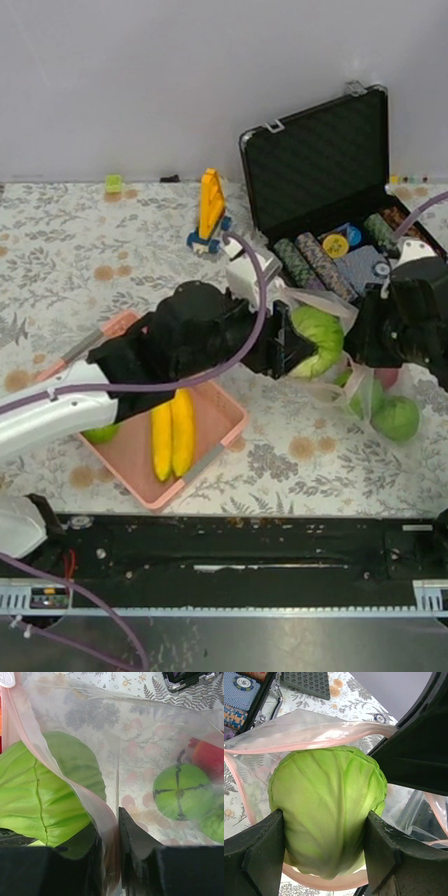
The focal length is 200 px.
**Question:** Camera-to-pale green cabbage at pixel <327, 803> range?
1) 30.4 centimeters 2) 11.6 centimeters 3) 18.8 centimeters
**Answer:** 2)

